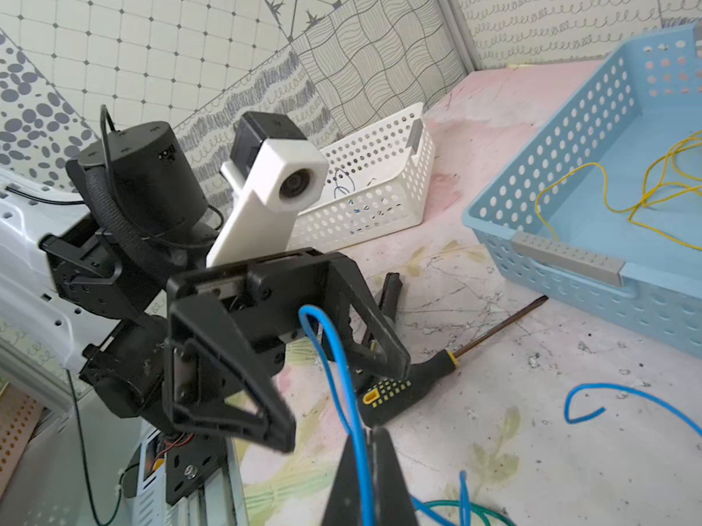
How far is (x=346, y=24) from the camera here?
72.1 cm

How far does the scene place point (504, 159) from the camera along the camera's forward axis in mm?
521

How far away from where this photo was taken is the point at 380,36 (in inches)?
29.70

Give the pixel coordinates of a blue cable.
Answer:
[346, 407]

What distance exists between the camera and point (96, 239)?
29.7 centimetres

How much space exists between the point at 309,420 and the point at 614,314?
0.938 feet

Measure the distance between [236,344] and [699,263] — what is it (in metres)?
0.331

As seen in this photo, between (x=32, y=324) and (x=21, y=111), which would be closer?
(x=32, y=324)

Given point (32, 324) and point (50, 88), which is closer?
point (32, 324)

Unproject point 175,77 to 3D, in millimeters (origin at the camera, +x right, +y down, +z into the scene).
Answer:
(-293, -292, 638)

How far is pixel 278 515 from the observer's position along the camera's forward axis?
1.153 ft

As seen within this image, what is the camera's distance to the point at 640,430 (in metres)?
0.245

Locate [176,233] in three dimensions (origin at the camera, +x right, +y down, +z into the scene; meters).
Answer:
(-0.115, -0.019, 0.259)

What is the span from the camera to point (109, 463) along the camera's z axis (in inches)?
21.28

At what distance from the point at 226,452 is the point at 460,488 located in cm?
26.7

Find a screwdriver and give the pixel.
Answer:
[387, 392]

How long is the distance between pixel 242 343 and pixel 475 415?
208 millimetres

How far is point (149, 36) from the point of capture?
60.7 cm

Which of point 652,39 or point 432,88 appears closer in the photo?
point 652,39
